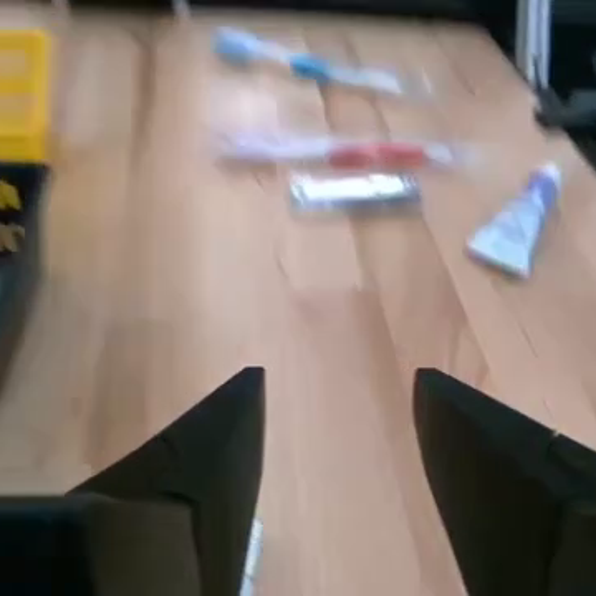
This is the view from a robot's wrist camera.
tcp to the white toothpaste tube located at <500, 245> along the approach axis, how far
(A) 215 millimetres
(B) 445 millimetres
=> (A) 215 millimetres
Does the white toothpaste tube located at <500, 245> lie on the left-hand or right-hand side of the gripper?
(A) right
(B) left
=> (A) right
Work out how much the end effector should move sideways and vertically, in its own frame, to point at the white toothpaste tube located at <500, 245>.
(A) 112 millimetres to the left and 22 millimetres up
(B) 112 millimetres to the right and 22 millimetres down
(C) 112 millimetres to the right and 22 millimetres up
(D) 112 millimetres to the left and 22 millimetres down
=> (B) 112 millimetres to the right and 22 millimetres down
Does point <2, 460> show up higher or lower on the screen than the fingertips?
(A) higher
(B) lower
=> (B) lower
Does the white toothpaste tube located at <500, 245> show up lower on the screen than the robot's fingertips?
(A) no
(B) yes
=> (A) no
